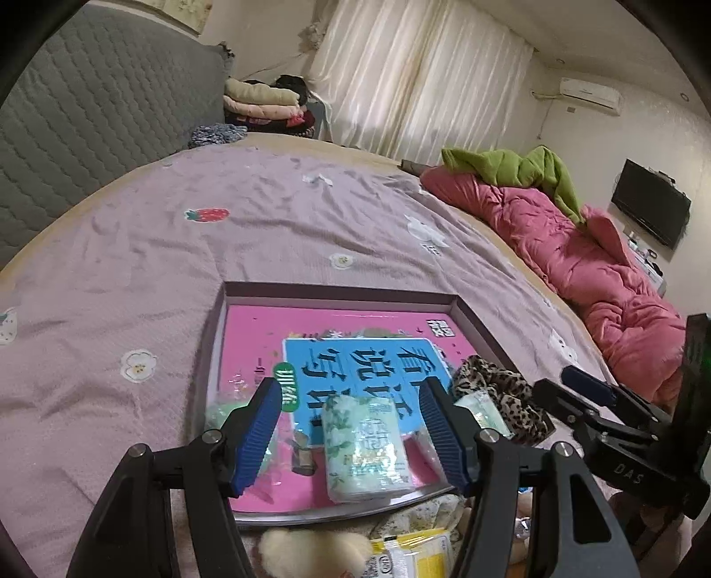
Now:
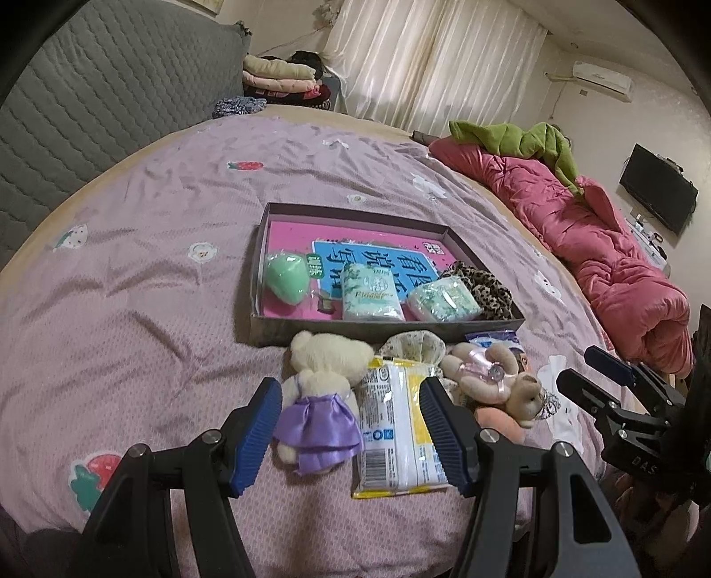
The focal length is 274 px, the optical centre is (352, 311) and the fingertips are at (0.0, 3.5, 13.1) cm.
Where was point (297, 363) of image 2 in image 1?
[271, 573]
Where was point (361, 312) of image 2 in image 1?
[354, 490]
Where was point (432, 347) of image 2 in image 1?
[448, 512]
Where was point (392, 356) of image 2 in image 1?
[396, 534]
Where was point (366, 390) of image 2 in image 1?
out of view
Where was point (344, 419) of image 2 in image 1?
out of view
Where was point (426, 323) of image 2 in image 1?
[443, 490]
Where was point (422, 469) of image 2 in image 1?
out of view
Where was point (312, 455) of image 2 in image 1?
out of view
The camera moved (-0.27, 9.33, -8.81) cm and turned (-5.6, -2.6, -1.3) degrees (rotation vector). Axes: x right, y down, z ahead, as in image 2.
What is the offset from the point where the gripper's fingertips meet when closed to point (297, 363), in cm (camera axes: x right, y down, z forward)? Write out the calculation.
Match in image 1: (271, 573)
Lens distortion: too large to triangulate
Estimated depth ≈ 19.6 cm
Right of the camera ≈ -4.1 cm
Down from the camera ≈ 3.8 cm
Offset = (right, down, depth) - fingertips = (-4.1, 3.8, 19.6) - (0.0, 3.5, 13.1) = (-4.1, 0.3, 6.5) cm
Between the fingers? no
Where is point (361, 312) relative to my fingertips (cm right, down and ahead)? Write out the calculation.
Match in image 1: (354, 490)
Lens distortion: too large to triangulate
Estimated depth ≈ 23.7 cm
Right of the camera = (x - centre x) · depth / focal length = (361 - 352) · 23.7 / 274 = 0.8 cm
Down from the camera = (y - centre y) · depth / focal length = (312 - 311) · 23.7 / 274 = 0.1 cm
Offset = (right, down, depth) - fingertips = (0.8, 0.1, 23.7) - (0.0, 3.5, 13.1) = (0.8, -3.4, 10.6) cm
Between the fingers? no
